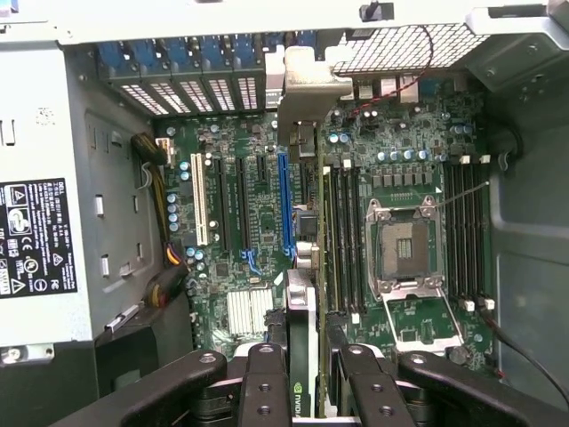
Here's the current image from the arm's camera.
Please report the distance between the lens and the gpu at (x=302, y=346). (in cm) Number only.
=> 13
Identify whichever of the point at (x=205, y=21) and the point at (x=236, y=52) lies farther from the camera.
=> point at (x=236, y=52)
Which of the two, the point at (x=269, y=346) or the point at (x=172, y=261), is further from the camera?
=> point at (x=172, y=261)
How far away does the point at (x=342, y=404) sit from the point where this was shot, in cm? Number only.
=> 10
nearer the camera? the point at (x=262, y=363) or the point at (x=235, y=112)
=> point at (x=262, y=363)
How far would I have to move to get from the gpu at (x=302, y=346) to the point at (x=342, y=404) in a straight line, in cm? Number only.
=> 4
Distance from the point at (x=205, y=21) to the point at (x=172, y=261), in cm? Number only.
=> 19
